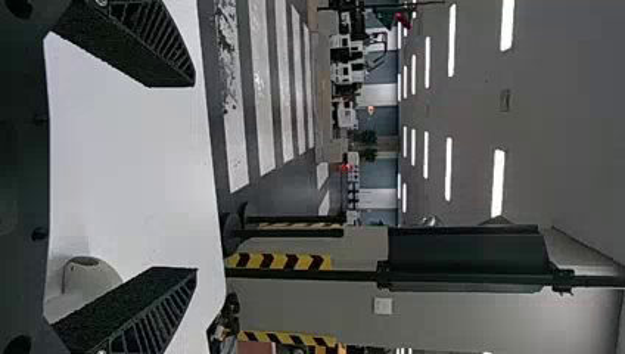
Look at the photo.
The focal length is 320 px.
The point at <207, 62> appears at a camera distance of 2.17 meters.
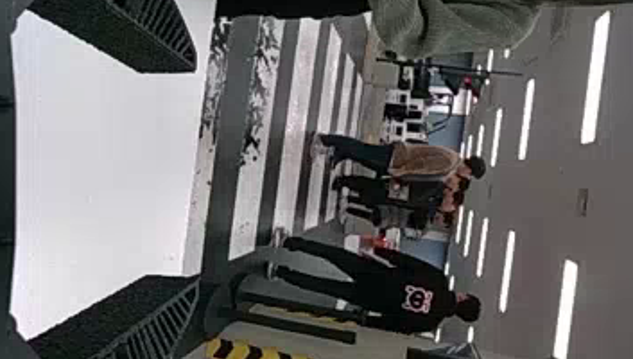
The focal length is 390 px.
The point at <52, 212> appears at a camera distance of 0.43 meters.
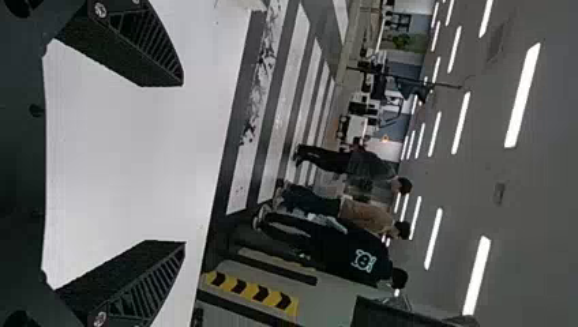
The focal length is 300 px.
The point at <515, 192> appears at a camera distance of 3.24 meters.
